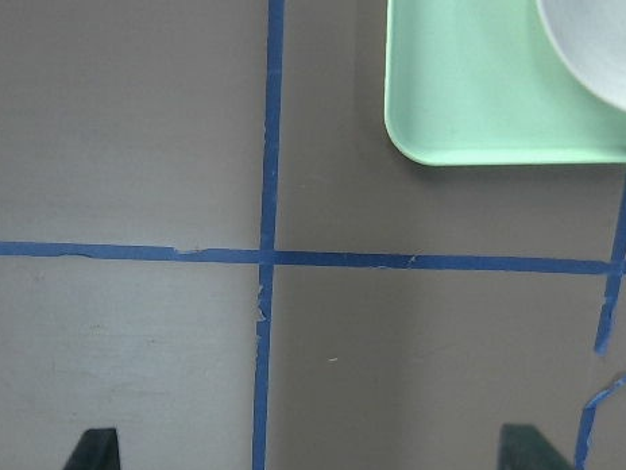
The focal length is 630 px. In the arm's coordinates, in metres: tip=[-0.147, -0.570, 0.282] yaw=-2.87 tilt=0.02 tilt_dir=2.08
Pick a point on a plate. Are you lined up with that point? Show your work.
Plate: pixel (606, 15)
Spot straight below the gripper: (285, 253)
Error right in the image: about 0.199 m
Error up in the image: about 0.146 m
Image right, in the arm's axes = (cos(yaw), sin(yaw)) = (cos(-2.87), sin(-2.87)) = (-0.963, -0.268)
Image up, in the arm's axes = (-sin(yaw), cos(yaw)) = (0.268, -0.963)
Move = error right * image right + error up * image up = 0.199 * (-0.963, -0.268) + 0.146 * (0.268, -0.963) = (-0.153, -0.194) m
New position = tip + move = (-0.147, -0.570) + (-0.153, -0.194) = (-0.300, -0.764) m
Distance to move = sqrt((-0.153)^2 + (-0.194)^2) = 0.247 m
Lined up (within 0.02 m)? 0.247 >= 0.02, so no
